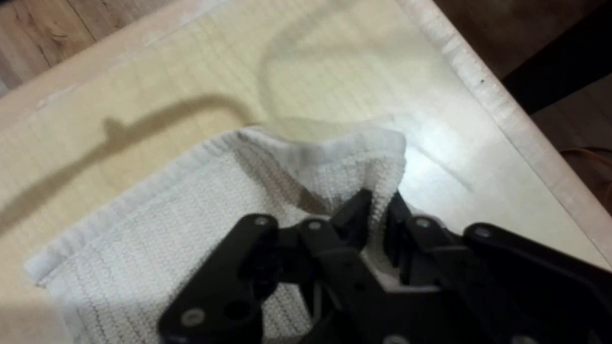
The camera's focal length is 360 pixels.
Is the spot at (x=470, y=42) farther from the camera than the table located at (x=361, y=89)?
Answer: Yes.
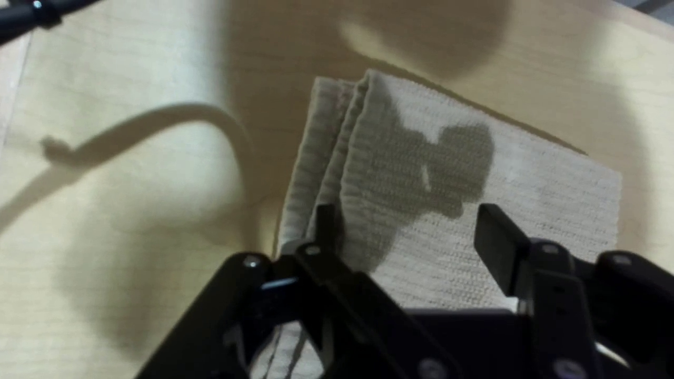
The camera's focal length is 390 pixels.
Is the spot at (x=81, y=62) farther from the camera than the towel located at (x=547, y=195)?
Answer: No.
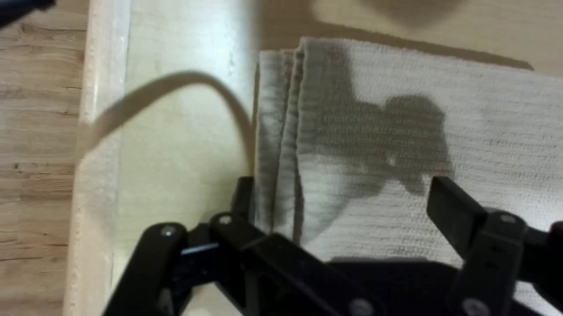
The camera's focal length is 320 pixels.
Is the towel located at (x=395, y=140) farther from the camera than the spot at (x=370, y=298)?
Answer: Yes.
